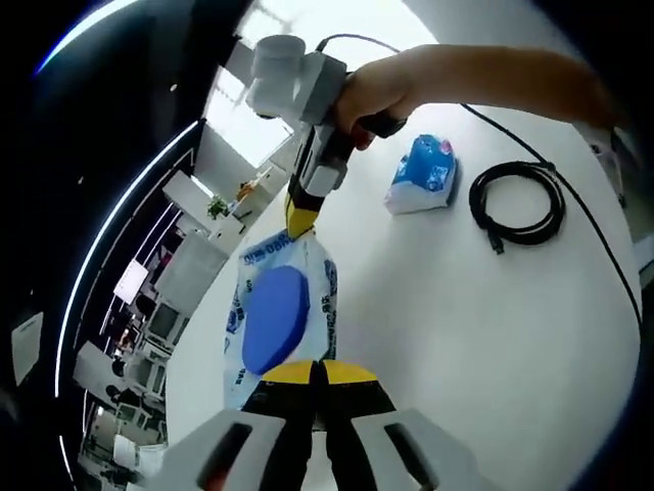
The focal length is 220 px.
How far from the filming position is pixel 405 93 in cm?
12.5

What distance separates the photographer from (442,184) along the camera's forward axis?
244 mm

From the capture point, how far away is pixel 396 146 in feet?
1.546

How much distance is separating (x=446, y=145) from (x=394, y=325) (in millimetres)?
292

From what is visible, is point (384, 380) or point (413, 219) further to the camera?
point (413, 219)

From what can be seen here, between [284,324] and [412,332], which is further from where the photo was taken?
[412,332]

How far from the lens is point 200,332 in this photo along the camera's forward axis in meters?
0.612

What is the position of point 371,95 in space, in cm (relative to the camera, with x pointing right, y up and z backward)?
(3.5, 12.0, -12.4)

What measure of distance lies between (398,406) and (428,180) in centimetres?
27.4

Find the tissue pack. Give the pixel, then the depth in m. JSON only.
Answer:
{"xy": [418, 176], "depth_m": 0.266}

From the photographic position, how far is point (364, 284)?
0.273m

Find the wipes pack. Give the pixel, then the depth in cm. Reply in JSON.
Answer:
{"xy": [274, 312], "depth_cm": 18.1}

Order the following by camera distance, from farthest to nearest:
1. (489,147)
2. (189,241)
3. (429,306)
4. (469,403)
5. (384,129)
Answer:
(189,241)
(489,147)
(429,306)
(384,129)
(469,403)

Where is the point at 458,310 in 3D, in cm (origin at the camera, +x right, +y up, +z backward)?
(12.2, -4.6, -16.7)

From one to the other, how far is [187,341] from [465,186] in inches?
37.29

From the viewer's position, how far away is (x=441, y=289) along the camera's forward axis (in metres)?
0.192

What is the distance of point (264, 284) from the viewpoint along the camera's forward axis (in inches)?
8.58

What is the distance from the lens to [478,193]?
0.206m

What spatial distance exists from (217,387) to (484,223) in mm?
521
